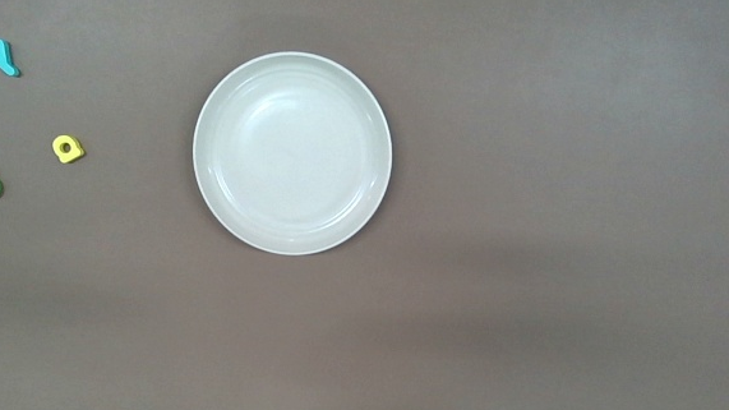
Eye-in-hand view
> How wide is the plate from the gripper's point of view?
19.8 cm
